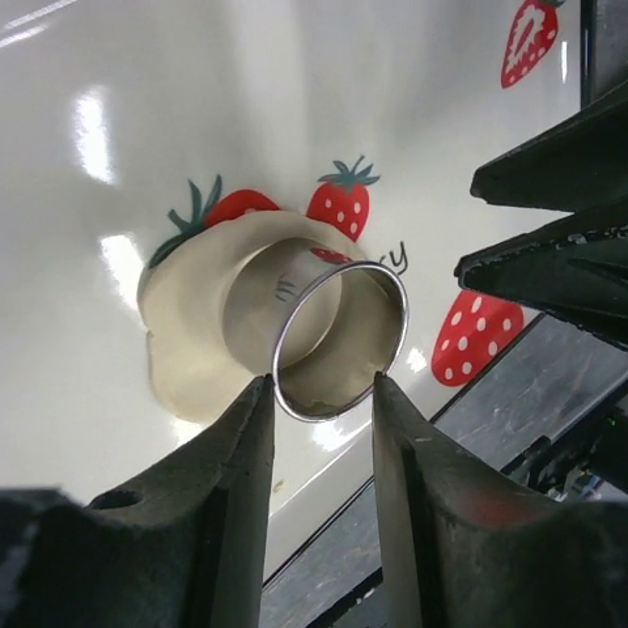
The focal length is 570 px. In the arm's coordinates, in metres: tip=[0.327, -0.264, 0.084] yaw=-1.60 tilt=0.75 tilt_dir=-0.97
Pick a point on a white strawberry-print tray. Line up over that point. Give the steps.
White strawberry-print tray: pixel (15, 140)
Going straight down, the gripper lands at: (204, 297)
Offset right in the picture: about -0.048 m
Offset up in the picture: about 0.058 m
Picture right, in the arm's axes = (cos(yaw), sin(yaw)) = (cos(-1.60), sin(-1.60)) = (-0.029, -1.000)
Picture up, in the arm's axes = (-sin(yaw), cos(yaw)) = (1.000, -0.029)
Move = offset right * picture right + offset up * picture up = -0.048 * (-0.029, -1.000) + 0.058 * (1.000, -0.029) = (0.059, 0.046) m
Goal = tip + move = (0.327, -0.264) + (0.059, 0.046) = (0.386, -0.218) m
Distance to move = sqrt(0.059^2 + 0.046^2) = 0.075 m
Already lined up (within 0.02 m)? 0.075 >= 0.02, so no
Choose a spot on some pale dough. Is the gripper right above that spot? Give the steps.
Pale dough: pixel (200, 378)
Going straight down, the gripper lands at: (204, 297)
Offset right in the picture: about -0.004 m
Offset up in the picture: about -0.033 m
Picture right, in the arm's axes = (cos(yaw), sin(yaw)) = (cos(-1.60), sin(-1.60)) = (-0.029, -1.000)
Picture up, in the arm's axes = (-sin(yaw), cos(yaw)) = (1.000, -0.029)
Move = offset right * picture right + offset up * picture up = -0.004 * (-0.029, -1.000) + (-0.033) * (1.000, -0.029) = (-0.033, 0.005) m
Goal = tip + move = (0.327, -0.264) + (-0.033, 0.005) = (0.294, -0.259) m
Distance to move = sqrt((-0.033)^2 + 0.005^2) = 0.033 m
Lined up (within 0.02 m)? 0.033 >= 0.02, so no
